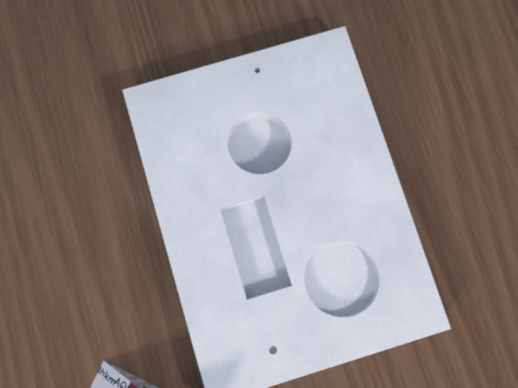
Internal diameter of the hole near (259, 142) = 0.044 m
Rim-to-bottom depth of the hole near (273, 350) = 0.003 m
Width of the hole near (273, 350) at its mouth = 0.005 m
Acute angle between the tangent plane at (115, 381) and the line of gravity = 60 degrees
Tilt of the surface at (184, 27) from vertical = 90 degrees
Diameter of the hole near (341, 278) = 0.049 m
